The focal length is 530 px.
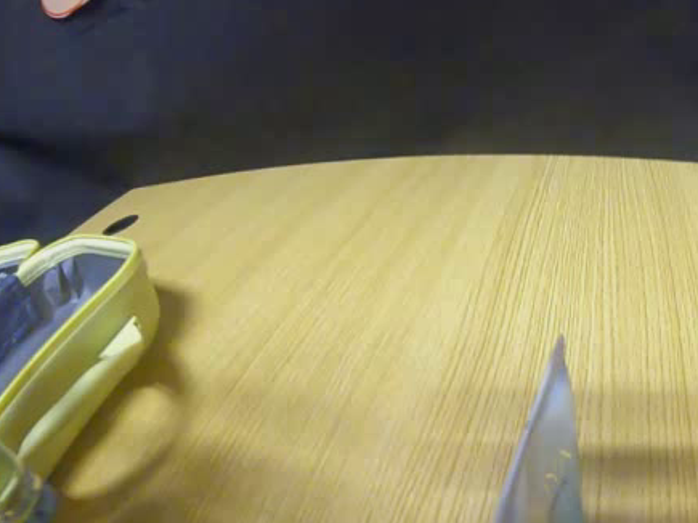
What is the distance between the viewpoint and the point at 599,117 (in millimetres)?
452

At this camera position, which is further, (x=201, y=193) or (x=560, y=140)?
(x=201, y=193)

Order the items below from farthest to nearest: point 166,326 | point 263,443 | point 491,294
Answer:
point 166,326
point 491,294
point 263,443

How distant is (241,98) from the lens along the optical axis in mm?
609

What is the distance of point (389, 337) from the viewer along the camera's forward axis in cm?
30.0

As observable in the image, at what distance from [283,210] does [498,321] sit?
0.30 metres

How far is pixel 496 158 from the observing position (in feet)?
1.73

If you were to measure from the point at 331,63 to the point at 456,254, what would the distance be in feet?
1.03

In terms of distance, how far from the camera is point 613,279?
289mm

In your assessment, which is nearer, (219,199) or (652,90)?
(652,90)

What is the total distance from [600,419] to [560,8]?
40.6cm

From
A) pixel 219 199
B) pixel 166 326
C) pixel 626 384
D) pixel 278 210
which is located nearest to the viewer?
pixel 626 384

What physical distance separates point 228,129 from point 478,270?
452 mm

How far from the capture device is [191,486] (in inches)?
9.40

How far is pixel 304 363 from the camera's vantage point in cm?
30.1

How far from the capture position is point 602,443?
7.32 inches

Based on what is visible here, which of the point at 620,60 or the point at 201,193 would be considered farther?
the point at 201,193

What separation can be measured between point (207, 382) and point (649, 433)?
10.05 inches

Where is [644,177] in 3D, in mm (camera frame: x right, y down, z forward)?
(263, -99, 416)

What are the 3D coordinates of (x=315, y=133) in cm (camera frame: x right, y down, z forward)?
(-5.0, -17.2, 61.0)

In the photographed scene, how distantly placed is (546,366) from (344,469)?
0.12 metres

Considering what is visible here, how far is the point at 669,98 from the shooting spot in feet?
1.32

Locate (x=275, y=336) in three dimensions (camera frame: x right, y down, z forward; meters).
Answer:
(-0.050, 0.052, 0.334)
